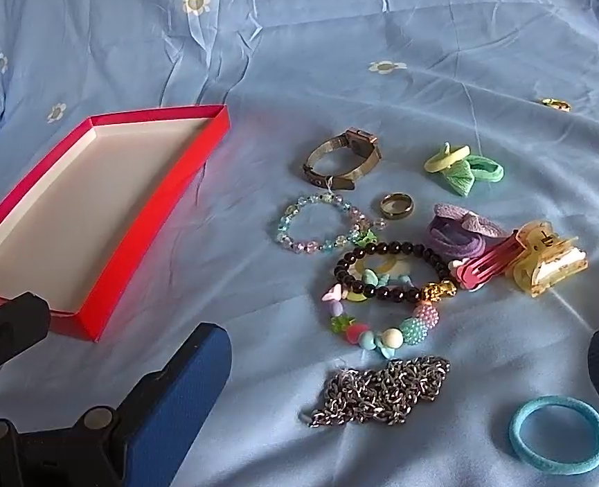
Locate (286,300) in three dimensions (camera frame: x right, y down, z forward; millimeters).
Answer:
(-8, 33, 245)

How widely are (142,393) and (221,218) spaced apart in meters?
0.250

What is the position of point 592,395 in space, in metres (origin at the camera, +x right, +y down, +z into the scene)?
(0.121, 0.070, 0.144)

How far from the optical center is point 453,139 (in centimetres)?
31.9

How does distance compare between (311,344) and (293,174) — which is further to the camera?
(293,174)

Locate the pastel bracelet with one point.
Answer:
(316, 222)

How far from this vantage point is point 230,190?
0.360m

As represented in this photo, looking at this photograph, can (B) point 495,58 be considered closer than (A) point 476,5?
Yes

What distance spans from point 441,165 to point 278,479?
22.8cm

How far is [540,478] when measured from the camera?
12.4 centimetres

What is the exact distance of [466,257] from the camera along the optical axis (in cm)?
22.0

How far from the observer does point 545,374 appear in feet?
0.528

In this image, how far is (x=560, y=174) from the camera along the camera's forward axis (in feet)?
0.842

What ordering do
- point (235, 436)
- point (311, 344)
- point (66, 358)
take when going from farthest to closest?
point (66, 358) > point (311, 344) > point (235, 436)

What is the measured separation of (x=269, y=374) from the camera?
0.203 m

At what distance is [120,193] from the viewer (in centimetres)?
39.1

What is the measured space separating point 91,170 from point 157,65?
248 millimetres

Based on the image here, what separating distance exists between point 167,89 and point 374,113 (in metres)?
0.361
